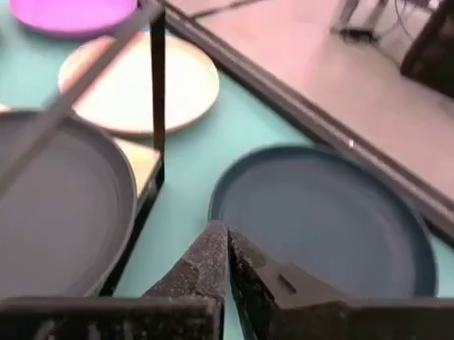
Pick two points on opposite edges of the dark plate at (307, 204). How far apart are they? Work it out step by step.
Real size ≈ 19.2 cm
Opposite edges: (227, 170), (436, 268)
Apparent size = √((436 - 227)² + (268 - 170)²) = 231 px
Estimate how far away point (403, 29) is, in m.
2.240
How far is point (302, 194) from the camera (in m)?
0.317
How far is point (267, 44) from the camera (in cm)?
209.0
